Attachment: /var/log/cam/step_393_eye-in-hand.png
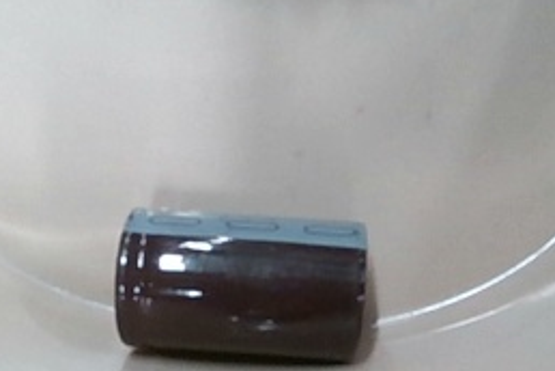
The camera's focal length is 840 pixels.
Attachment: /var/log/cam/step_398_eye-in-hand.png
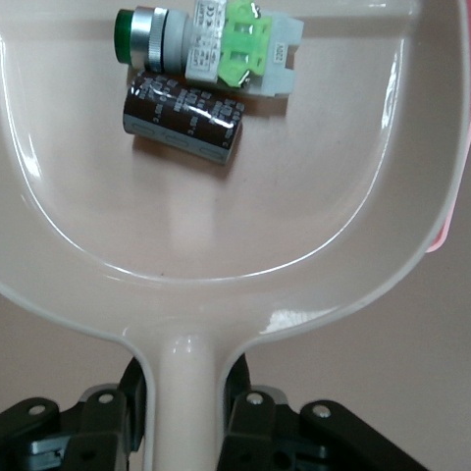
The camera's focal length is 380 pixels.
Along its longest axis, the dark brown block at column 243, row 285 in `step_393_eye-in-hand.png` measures 55 mm.
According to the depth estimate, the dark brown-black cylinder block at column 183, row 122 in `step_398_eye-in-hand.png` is 184 mm from the camera.
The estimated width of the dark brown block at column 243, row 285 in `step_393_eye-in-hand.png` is 31 mm.
